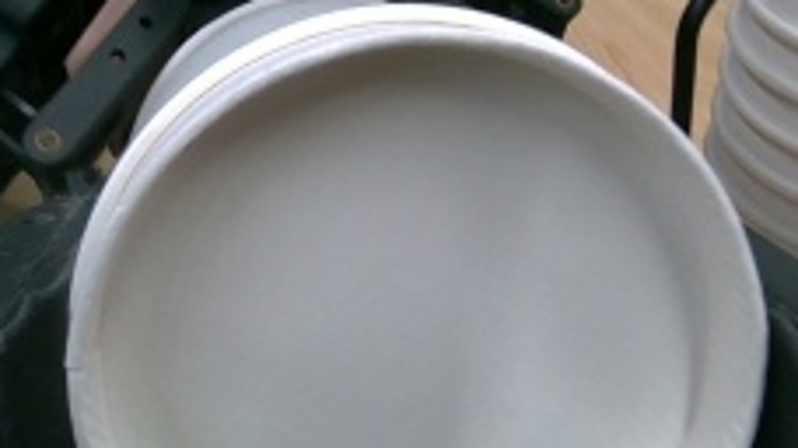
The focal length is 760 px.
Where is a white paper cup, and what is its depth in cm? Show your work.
Position in the image: (418, 323)
Opposite edges: (71, 311), (761, 311)
Size in the image = 761 - 71 = 690 px
Actual size ≈ 6.4 cm
Distance = focal length · actual size / size in the image = 760 · 6.4 / 690 = 7.0 cm
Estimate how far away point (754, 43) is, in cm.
19.3
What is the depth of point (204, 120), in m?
0.066
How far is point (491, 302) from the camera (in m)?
0.074
